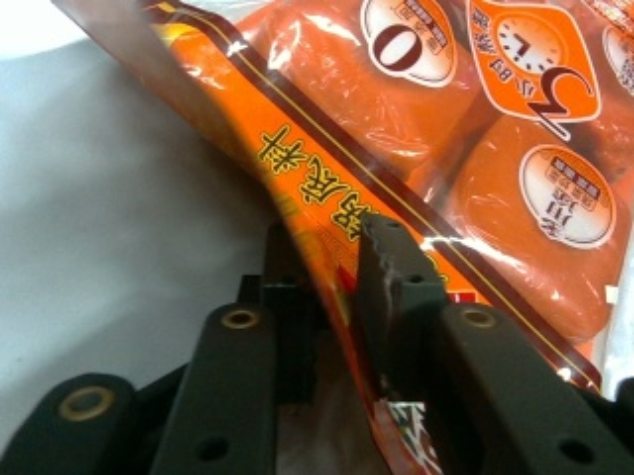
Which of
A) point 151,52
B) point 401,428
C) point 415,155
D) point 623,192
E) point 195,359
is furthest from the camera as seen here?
point 623,192

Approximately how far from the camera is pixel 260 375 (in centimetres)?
6.0

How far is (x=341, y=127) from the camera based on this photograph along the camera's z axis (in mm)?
119

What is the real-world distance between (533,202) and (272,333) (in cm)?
11.4

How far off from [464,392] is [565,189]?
12.0cm

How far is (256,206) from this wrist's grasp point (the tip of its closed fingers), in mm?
46

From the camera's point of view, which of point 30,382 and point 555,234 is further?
point 555,234

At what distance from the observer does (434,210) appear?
0.416 ft

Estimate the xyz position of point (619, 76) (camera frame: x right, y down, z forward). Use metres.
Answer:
(0.126, -0.068, 0.186)

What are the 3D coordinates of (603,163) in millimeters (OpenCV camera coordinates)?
(110, -29, 170)

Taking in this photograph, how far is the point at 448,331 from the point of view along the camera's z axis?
0.071 m

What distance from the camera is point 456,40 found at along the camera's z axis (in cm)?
16.5

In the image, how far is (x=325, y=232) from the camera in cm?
10.4

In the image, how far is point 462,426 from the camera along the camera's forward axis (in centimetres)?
6.7

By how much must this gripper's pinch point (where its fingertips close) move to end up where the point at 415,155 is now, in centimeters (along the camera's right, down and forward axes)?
(2.6, -2.7, 2.0)

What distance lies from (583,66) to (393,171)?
11.7cm

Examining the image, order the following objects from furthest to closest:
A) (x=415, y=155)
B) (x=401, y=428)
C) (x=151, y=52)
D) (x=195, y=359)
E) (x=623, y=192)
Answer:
(x=623, y=192) > (x=415, y=155) > (x=151, y=52) > (x=401, y=428) > (x=195, y=359)

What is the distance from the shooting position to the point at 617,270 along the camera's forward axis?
0.505ft

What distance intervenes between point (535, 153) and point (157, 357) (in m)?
0.145

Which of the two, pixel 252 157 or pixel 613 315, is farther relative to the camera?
pixel 613 315

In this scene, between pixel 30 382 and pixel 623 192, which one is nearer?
pixel 30 382

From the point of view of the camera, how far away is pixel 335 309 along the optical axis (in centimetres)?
9.0

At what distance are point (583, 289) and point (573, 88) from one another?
0.087 metres

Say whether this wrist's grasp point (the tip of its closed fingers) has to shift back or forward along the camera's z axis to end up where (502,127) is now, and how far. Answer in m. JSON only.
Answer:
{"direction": "forward", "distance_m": 0.046}

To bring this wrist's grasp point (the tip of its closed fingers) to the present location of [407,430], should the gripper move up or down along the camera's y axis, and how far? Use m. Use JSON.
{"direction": "down", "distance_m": 0.036}

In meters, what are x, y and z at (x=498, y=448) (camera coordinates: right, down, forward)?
(0.022, 0.026, 0.054)

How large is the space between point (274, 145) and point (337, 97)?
0.097ft
